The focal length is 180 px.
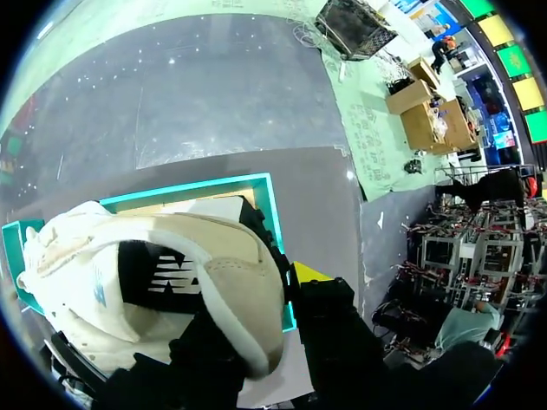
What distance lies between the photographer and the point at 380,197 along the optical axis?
60.30 inches

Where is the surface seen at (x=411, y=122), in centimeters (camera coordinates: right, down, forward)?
(165.8, -96.8, 158.2)

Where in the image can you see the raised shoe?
(168, 283)

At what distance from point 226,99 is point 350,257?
127.6 centimetres

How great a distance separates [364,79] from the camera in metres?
1.551

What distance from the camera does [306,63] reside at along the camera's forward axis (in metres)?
1.350

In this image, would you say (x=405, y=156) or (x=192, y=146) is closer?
(x=192, y=146)

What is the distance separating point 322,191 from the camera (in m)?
0.481

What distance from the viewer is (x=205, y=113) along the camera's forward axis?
111.5cm

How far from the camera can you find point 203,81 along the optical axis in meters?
1.102

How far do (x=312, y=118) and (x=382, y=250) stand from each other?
1.385 m

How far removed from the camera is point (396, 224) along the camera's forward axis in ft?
5.252

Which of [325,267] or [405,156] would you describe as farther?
[405,156]

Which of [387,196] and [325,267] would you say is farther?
[387,196]

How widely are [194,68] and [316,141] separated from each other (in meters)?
1.182

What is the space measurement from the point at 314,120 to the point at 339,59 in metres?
1.020

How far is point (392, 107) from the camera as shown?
1615 millimetres

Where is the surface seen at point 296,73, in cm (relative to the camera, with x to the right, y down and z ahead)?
(19.7, -116.2, 131.7)
